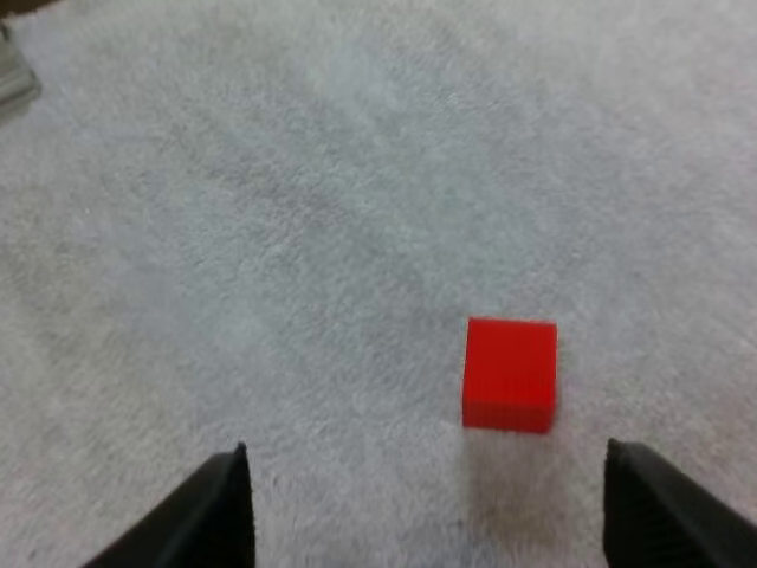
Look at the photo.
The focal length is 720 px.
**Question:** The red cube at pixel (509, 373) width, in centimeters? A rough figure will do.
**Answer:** roughly 4 centimeters

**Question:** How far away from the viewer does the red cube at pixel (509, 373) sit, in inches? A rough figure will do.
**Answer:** roughly 12 inches

